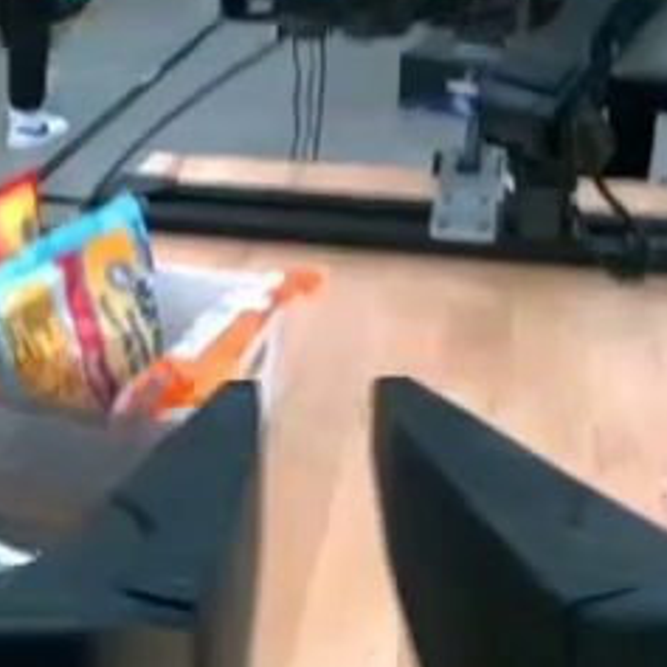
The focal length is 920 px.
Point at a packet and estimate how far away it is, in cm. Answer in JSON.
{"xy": [21, 296], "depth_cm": 47.5}
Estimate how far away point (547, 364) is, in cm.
60.2
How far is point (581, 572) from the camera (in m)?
0.06
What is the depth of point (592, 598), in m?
0.06
